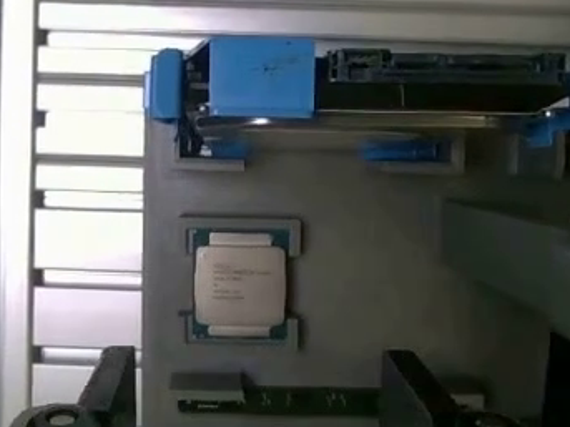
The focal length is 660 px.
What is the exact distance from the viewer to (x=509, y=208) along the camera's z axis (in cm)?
32.8

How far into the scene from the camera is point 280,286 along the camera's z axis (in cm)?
31.0

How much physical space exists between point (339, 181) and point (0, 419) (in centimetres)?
21.0

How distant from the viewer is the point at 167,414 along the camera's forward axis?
0.319m

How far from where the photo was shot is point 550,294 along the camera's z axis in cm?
20.7

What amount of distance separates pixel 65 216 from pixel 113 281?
4.1 centimetres

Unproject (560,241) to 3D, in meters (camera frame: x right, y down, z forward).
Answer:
(0.081, 0.008, 0.205)

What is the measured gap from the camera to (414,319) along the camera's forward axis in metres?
0.331

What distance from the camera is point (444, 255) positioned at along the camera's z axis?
0.325 meters

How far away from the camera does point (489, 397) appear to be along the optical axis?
337 millimetres

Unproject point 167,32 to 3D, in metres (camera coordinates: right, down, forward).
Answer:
(-0.058, -0.089, 0.315)

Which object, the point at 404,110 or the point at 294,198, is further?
the point at 294,198

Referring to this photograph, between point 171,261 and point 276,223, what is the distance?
2.15 inches

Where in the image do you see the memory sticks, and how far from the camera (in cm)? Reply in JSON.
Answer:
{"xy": [288, 402], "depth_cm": 31.5}

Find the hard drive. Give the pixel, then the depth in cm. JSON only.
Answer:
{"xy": [437, 80], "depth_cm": 17.1}

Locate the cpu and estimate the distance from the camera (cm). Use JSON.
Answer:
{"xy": [241, 284], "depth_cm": 30.8}

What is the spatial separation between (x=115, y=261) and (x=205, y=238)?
0.166ft

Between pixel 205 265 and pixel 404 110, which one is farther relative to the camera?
pixel 205 265

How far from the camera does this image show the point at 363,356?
0.331m

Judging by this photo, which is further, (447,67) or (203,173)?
(203,173)
